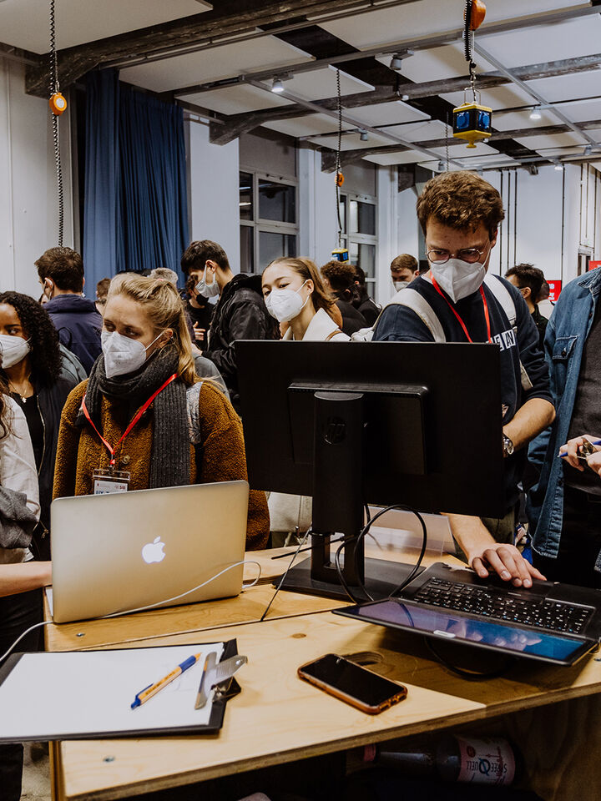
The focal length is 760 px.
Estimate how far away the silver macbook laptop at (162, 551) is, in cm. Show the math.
Edges: (51, 561), (245, 541)
Physical size across the line of sight ≈ 36.9 cm
Size in the image = √((245 − 51)² + (561 − 541)²) = 195 px
Depth = focal length × physical size ÷ size in the image = 760 × 36.9 ÷ 195 = 143.8 cm
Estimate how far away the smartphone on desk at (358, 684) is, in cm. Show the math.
Edges: (308, 662), (396, 703)
Physical size across the line of sight ≈ 14.9 cm
Size in the image = √((396 − 308)² + (703 − 662)²) = 97 px
Depth = focal length × physical size ÷ size in the image = 760 × 14.9 ÷ 97 = 116.7 cm
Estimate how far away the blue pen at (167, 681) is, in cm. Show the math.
Edges: (130, 705), (200, 655)
Physical size across the line of sight ≈ 12.9 cm
Size in the image = √((200 − 130)² + (705 − 655)²) = 86 px
Depth = focal length × physical size ÷ size in the image = 760 × 12.9 ÷ 86 = 114.0 cm
